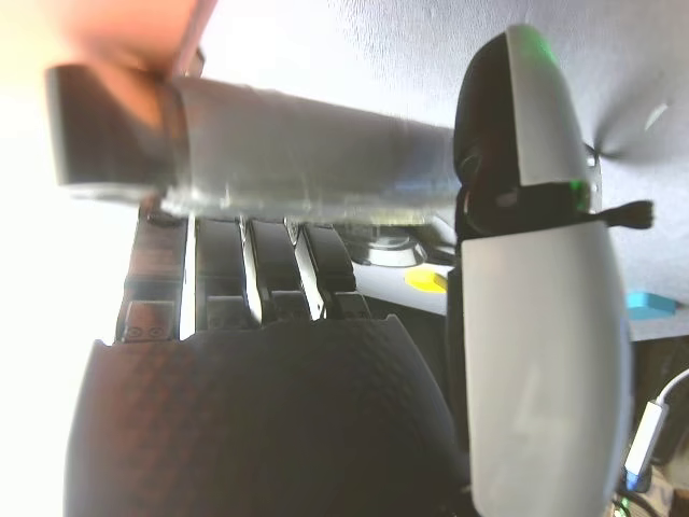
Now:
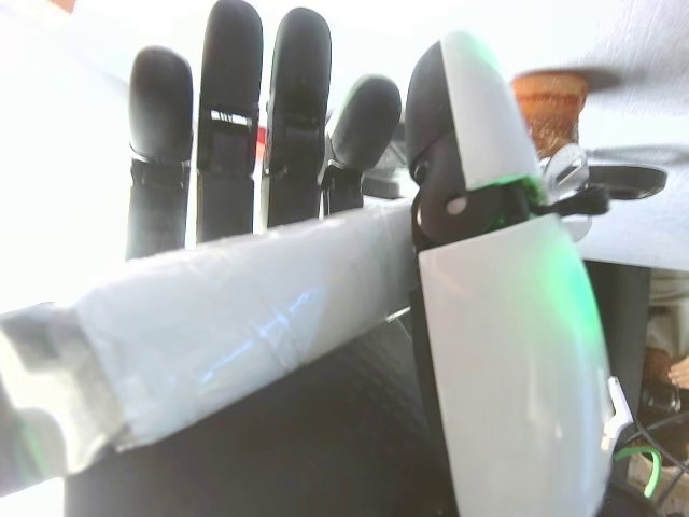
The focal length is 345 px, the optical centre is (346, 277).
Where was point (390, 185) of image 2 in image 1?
[362, 253]
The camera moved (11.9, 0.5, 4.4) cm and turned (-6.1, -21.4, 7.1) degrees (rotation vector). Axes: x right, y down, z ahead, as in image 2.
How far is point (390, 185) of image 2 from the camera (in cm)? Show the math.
In image 1: (362, 253)
Lens distortion: small
With the camera's turn undone = (362, 253) rotated by (6.1, 21.4, -7.1) degrees = (495, 201)
Disparity in x = 495 - 390 = 105 px
Pixels from centre = 495 - 346 = 149 px
Depth = (focal length · move right - pixels from centre · move ahead) / disparity = (345 · 11.9 - 149 · 4.4) / 105 = (4105.5 - 655.6) / 105 = 3449.9 / 105 = 32.9 cm
